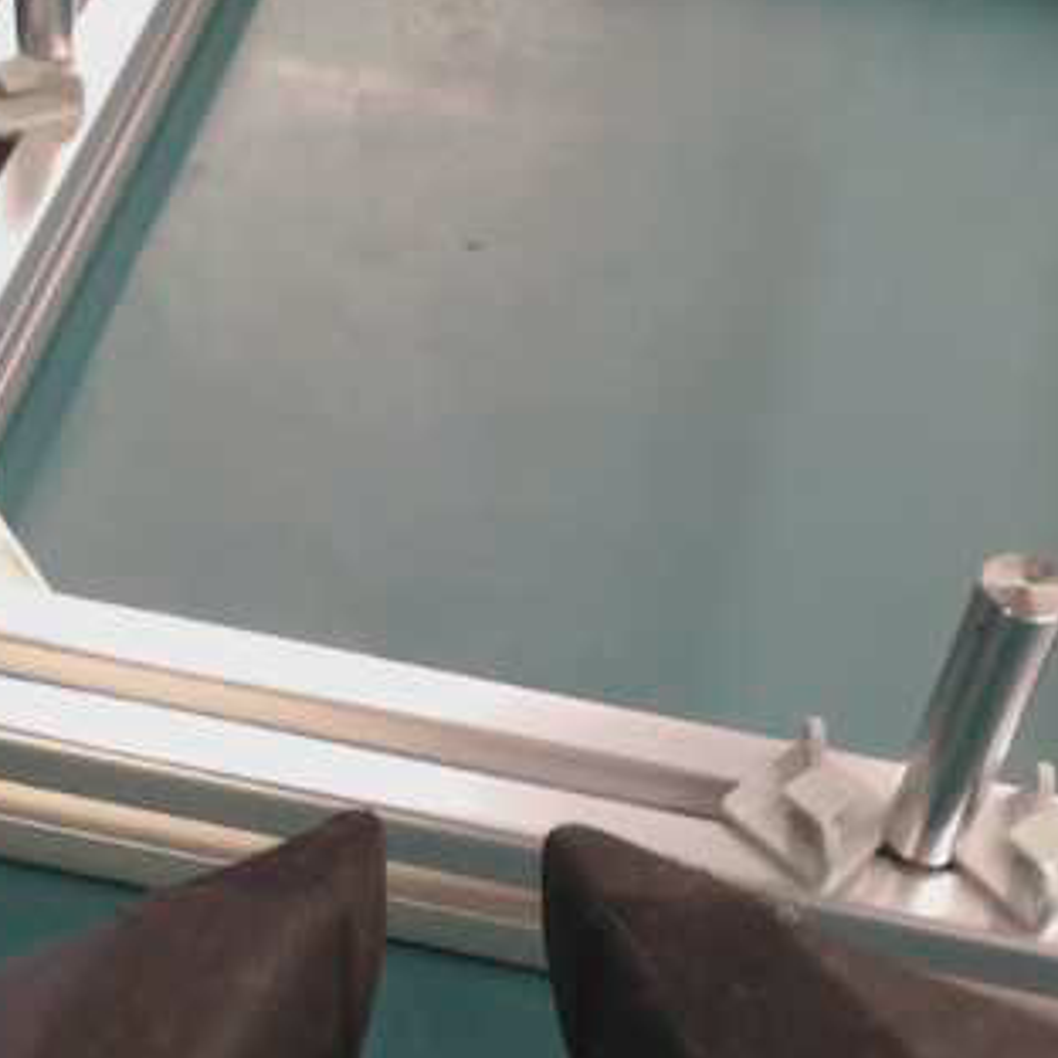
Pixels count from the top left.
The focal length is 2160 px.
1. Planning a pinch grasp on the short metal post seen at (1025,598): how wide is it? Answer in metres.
~0.01 m.
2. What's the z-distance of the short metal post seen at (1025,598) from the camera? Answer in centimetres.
~27 cm.
